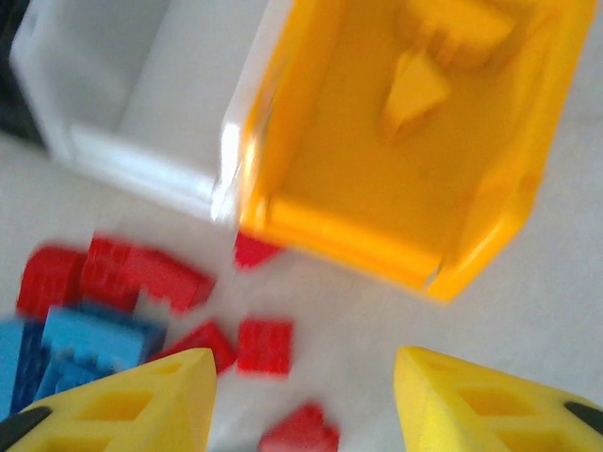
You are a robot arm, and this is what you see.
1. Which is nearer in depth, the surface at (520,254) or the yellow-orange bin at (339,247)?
yellow-orange bin at (339,247)
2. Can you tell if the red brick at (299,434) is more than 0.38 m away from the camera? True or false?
false
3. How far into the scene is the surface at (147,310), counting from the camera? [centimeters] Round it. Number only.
25
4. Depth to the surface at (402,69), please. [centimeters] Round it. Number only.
20
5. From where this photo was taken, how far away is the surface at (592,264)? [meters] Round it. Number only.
0.22
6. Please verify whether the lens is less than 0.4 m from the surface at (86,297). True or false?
true
